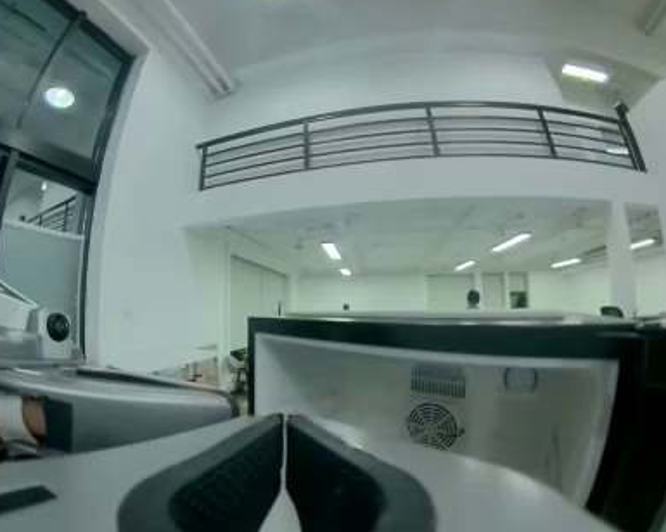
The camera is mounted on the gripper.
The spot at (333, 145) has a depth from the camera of 3.13m.
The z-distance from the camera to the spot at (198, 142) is 3.37m.
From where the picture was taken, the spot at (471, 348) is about 0.18m away.
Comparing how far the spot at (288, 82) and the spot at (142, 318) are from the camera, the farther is the spot at (288, 82).
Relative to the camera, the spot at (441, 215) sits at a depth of 3.57m.
